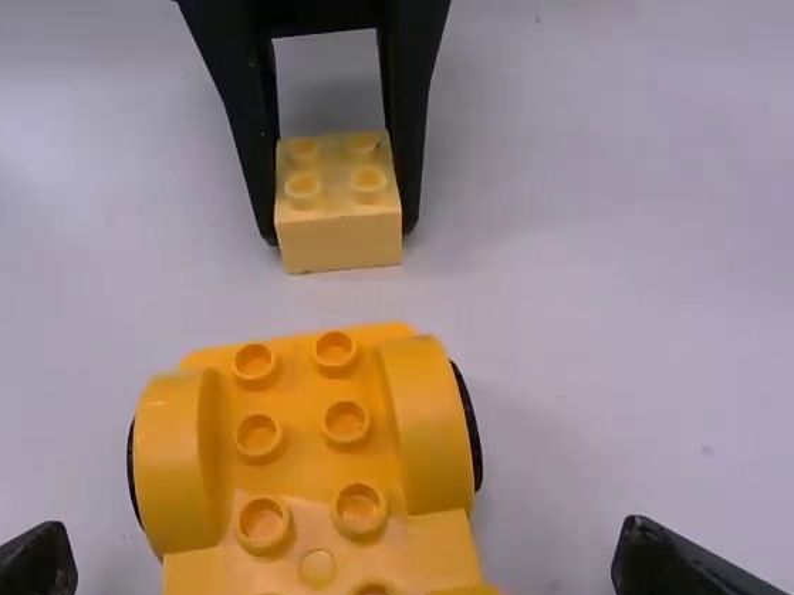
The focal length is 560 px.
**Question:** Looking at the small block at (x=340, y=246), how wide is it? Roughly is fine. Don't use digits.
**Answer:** Three centimetres

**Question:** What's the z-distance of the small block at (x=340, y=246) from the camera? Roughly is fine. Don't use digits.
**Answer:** Fifteen centimetres

